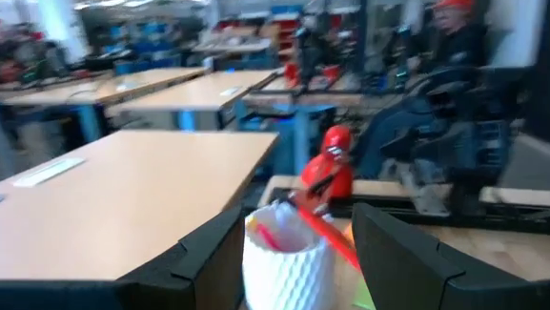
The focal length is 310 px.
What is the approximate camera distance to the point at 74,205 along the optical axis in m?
0.78

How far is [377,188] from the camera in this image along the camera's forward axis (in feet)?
2.42

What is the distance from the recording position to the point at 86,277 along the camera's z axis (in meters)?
0.52

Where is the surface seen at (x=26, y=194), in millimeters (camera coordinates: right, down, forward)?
(-710, 112, 869)

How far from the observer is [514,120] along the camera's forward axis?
1.404ft

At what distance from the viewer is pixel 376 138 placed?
54.4 cm

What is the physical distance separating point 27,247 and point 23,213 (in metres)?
0.19

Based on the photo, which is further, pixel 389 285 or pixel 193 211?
pixel 193 211

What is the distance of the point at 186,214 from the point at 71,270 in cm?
24.0

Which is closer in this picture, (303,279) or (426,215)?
(303,279)

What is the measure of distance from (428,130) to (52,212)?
2.794 feet

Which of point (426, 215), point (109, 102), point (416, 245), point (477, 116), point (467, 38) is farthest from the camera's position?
point (109, 102)

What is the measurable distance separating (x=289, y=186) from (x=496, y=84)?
48.0 cm

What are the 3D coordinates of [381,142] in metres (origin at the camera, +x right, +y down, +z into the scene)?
(0.187, -0.021, 0.540)

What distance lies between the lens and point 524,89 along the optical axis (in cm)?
42.5

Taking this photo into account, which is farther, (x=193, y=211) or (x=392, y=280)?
(x=193, y=211)

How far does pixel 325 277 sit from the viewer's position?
1.192 ft

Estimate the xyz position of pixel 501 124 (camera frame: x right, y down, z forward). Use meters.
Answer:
(0.295, -0.040, 0.398)

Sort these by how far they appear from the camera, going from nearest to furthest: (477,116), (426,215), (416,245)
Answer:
(416,245), (477,116), (426,215)

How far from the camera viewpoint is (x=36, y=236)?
25.68 inches

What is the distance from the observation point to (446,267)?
62mm

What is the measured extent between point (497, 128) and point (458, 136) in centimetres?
4.5

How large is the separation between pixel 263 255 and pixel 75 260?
427 mm
